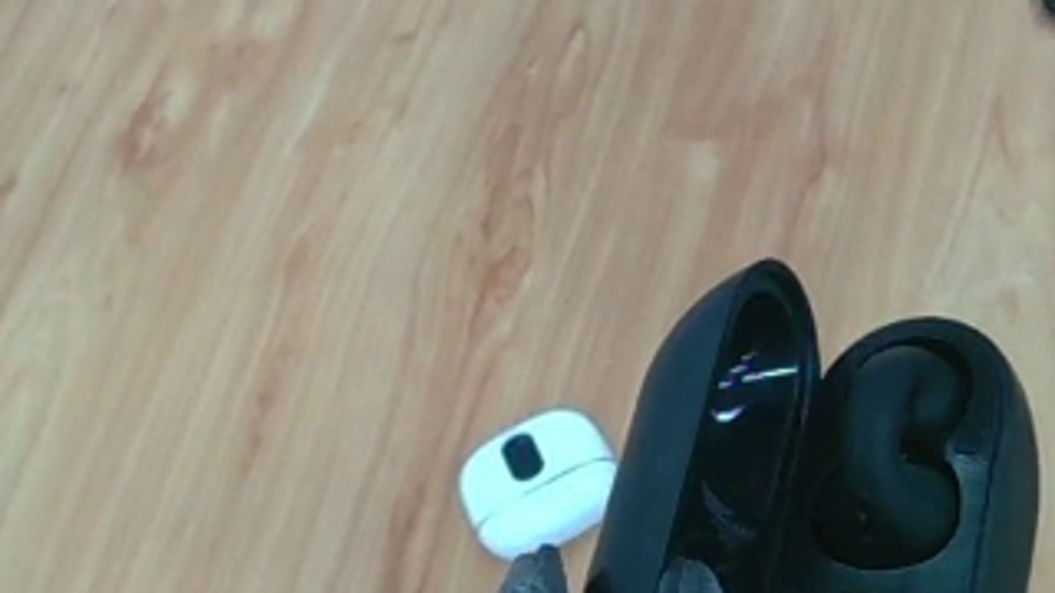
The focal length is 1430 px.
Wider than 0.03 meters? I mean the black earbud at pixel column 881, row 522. No.
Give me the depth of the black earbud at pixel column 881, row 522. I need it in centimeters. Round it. Roughly 15 centimeters.
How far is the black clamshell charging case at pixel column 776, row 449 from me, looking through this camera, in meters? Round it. Roughly 0.15 meters.
